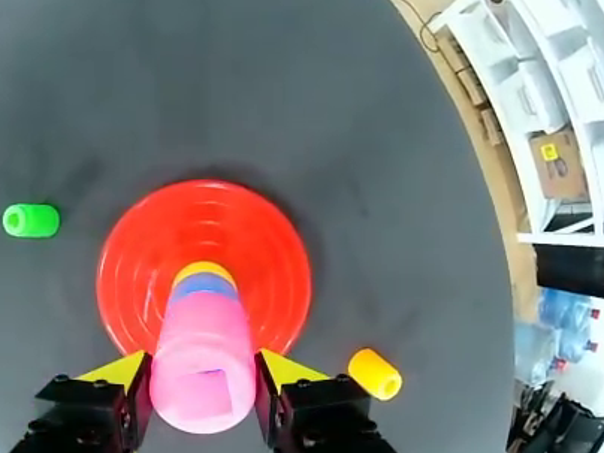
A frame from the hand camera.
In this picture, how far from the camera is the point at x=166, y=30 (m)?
0.235 meters or so.

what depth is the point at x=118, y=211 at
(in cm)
I'd estimate 22.3 centimeters.

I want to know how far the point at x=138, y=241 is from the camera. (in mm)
Depth: 208 millimeters.

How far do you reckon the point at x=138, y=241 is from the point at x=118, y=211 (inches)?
It's about 1.5 inches.

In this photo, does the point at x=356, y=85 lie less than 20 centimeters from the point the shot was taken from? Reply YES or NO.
NO

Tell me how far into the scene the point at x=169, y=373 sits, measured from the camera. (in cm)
Estimated at 7.8 centimeters.

